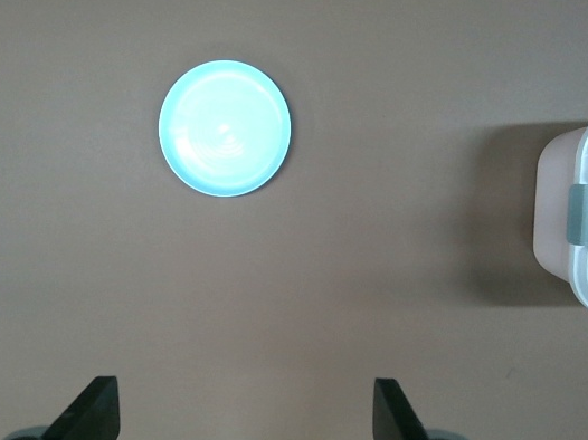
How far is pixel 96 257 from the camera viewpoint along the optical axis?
0.64 metres

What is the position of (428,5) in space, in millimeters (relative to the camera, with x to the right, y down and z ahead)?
(179, -287, 597)

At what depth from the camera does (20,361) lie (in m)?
0.66

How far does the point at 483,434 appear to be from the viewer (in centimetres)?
65.7

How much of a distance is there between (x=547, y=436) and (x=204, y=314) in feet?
1.81

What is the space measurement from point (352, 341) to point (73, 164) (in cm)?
49.3

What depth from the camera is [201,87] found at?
60.6cm

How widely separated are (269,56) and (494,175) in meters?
0.35

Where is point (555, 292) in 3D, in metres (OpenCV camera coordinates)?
(0.374, 0.104, 0.632)

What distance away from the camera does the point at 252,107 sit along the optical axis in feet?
2.00

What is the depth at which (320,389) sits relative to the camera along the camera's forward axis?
656 mm

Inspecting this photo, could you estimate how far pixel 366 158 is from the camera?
61.9 cm

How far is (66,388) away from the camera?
2.189ft

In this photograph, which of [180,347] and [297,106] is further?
[180,347]

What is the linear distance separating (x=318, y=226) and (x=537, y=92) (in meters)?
0.35
